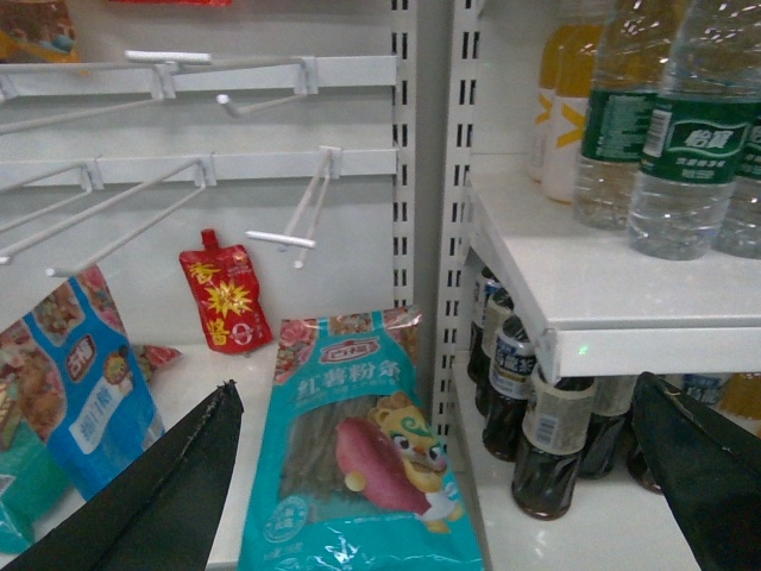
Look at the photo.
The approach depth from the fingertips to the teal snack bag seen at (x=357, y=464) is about 9 inches.
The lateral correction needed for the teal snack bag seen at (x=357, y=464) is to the left.
